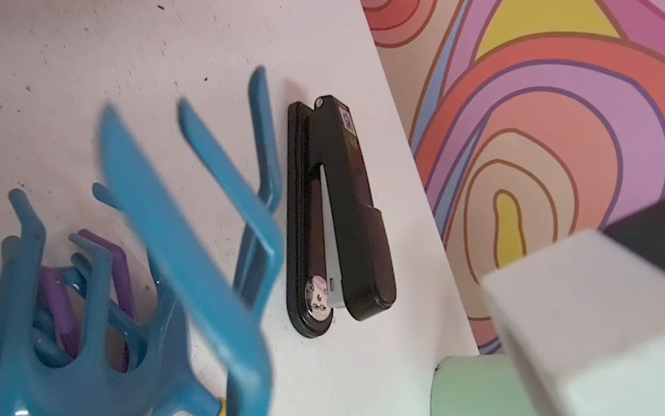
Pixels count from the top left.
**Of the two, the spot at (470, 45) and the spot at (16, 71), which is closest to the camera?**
The spot at (16, 71) is nearer.

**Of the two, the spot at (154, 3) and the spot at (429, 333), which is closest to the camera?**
The spot at (154, 3) is nearer.

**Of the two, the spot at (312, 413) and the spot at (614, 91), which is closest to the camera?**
The spot at (312, 413) is nearer.

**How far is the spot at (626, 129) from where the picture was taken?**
The depth is 48.0 cm.

